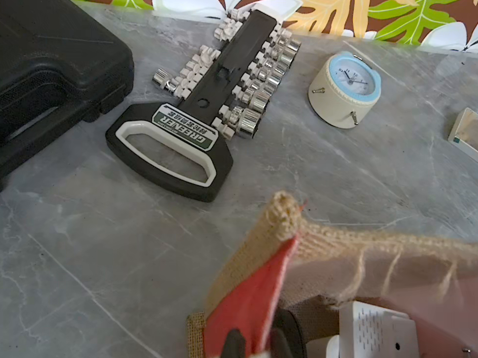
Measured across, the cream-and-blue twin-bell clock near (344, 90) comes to 0.08 metres.
